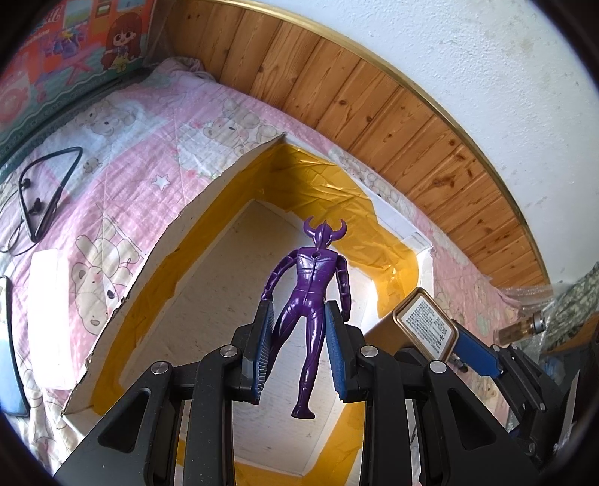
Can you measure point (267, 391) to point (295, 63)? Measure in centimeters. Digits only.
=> 55.7
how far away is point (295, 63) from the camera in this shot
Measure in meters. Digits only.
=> 0.367
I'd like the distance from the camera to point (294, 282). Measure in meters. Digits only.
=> 0.285
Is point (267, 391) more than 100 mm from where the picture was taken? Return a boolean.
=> true
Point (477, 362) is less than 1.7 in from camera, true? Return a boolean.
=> false
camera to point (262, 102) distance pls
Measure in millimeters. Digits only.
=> 425
